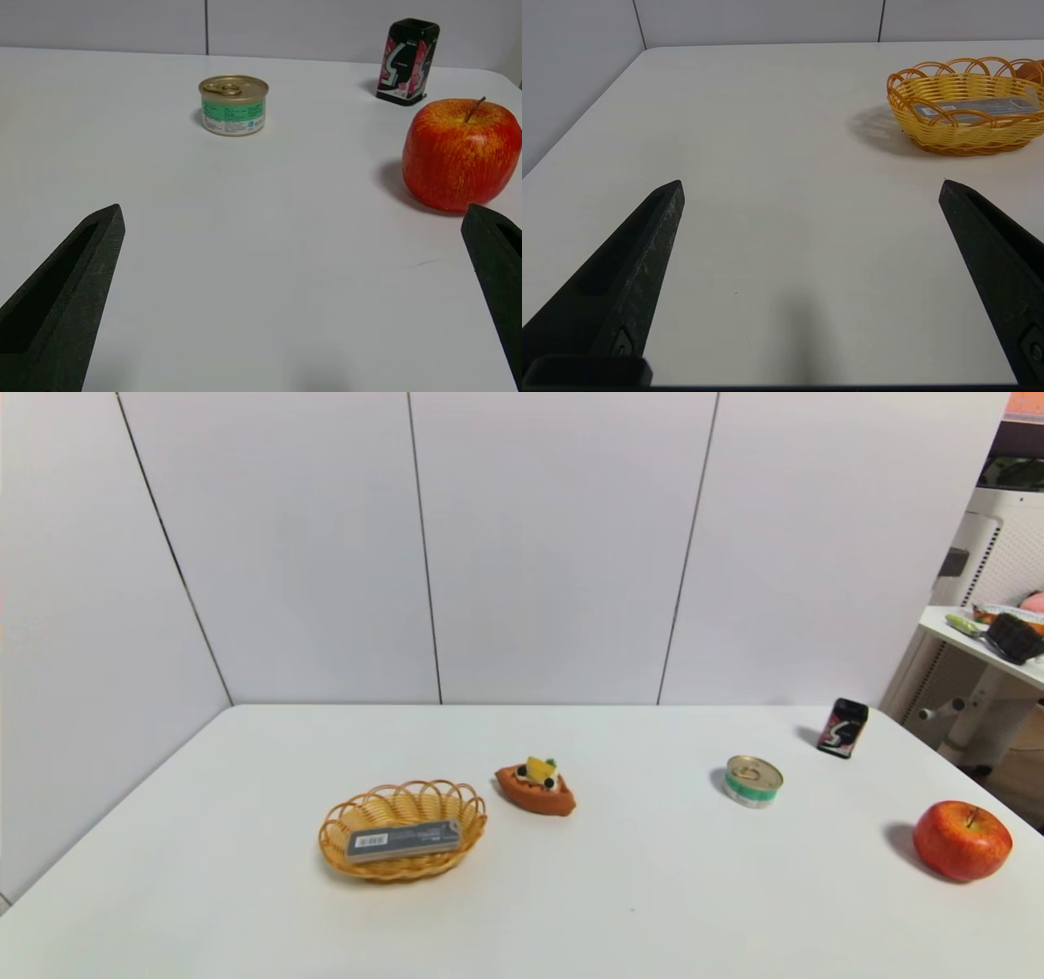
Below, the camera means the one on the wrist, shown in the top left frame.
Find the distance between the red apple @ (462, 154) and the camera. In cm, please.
roughly 28.9 centimetres
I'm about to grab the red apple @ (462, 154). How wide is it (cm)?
roughly 7.4 centimetres
